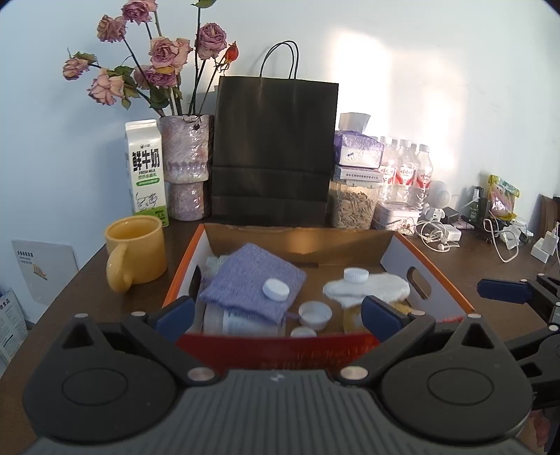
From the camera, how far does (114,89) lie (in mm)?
353

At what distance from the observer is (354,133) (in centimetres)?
50.1

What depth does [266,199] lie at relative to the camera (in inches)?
22.09

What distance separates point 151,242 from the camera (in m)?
0.34

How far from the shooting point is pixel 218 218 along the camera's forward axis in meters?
0.57

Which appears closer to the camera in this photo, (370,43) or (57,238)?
(370,43)

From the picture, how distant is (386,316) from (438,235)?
585mm

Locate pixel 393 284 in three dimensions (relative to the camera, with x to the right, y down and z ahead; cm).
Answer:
(13.0, 5.7, 27.2)

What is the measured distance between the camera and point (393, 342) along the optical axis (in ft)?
0.24

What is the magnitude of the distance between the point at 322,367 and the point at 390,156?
57.5cm

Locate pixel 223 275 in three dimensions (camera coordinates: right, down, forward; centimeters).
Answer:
(-6.3, 4.7, 29.0)

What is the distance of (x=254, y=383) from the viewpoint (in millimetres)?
55

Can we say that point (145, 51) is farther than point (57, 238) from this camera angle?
No

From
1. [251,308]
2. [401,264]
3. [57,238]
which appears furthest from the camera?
[57,238]

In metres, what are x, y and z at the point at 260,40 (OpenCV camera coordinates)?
(-0.044, -0.464, 0.499)

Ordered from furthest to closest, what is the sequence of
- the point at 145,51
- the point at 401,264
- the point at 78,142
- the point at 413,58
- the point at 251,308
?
the point at 78,142 > the point at 413,58 > the point at 145,51 > the point at 401,264 > the point at 251,308

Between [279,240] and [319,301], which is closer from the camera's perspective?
[319,301]

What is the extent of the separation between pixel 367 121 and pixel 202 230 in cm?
38.9

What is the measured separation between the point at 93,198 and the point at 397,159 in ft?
2.88

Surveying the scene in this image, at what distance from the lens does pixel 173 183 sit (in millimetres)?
543

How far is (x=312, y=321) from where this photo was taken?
0.29 meters

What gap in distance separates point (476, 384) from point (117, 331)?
0.11 metres

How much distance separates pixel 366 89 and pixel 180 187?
51.3 cm
